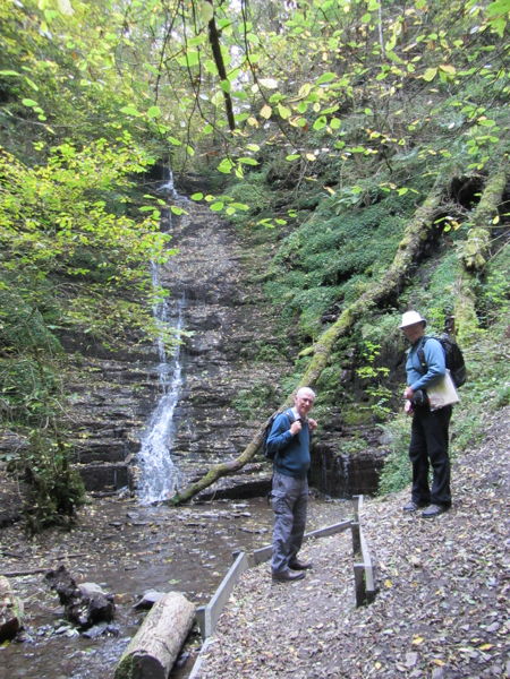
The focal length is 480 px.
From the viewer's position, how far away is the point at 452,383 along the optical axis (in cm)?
457

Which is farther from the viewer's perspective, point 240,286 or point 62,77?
point 240,286

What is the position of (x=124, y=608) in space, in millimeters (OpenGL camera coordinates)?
(-1578, -3244, -5820)

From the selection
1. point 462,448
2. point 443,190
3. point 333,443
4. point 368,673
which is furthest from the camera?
point 443,190

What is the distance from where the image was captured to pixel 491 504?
4445 millimetres

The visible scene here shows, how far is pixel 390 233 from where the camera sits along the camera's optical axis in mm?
16594

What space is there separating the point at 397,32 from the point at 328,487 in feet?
29.9

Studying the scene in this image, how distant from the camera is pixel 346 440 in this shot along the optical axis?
37.0ft

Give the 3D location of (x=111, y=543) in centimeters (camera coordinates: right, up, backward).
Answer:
(-245, -349, -825)

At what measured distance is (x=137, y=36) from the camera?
163 inches

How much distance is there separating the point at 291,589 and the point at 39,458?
5.49 m

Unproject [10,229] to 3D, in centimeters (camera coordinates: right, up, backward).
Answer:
(-375, 170, -742)

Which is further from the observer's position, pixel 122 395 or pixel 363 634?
pixel 122 395

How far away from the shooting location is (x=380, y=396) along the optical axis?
11461 mm

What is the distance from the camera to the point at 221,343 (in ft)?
58.4

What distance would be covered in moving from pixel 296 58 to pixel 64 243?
4.55m

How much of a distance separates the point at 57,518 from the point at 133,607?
11.3 ft

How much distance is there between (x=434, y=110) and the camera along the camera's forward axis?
573 centimetres

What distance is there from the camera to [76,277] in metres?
17.8

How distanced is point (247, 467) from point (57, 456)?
4984mm

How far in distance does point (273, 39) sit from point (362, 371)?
24.0ft

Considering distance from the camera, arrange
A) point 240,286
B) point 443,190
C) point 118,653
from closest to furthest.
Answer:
1. point 118,653
2. point 443,190
3. point 240,286

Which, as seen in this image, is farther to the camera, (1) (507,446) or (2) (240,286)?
(2) (240,286)
